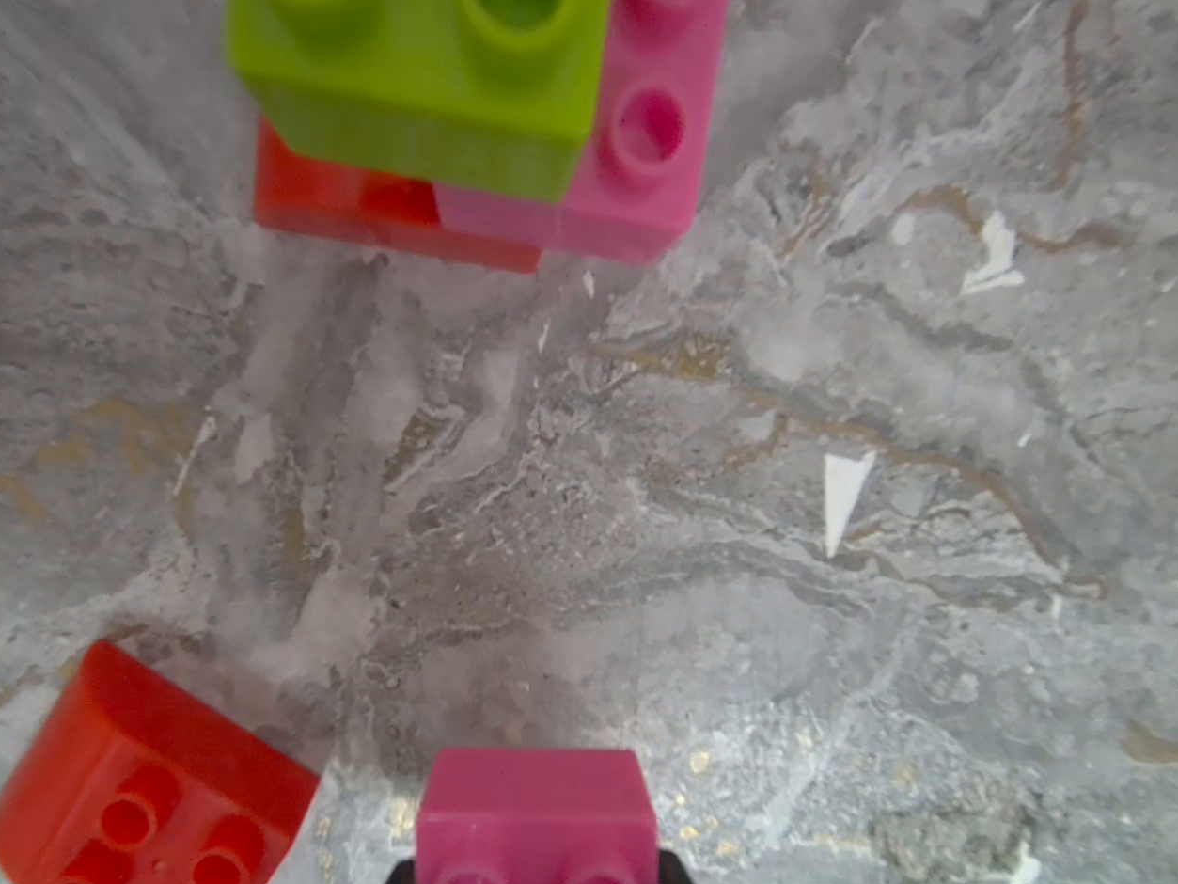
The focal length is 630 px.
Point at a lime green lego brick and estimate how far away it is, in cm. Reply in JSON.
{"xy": [416, 61], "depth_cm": 5.2}
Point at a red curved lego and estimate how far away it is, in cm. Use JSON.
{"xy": [147, 818], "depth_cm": 9.9}
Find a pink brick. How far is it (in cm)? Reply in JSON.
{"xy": [535, 869], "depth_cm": 8.0}
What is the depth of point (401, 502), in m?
0.114
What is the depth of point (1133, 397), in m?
0.122
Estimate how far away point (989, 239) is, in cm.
11.5
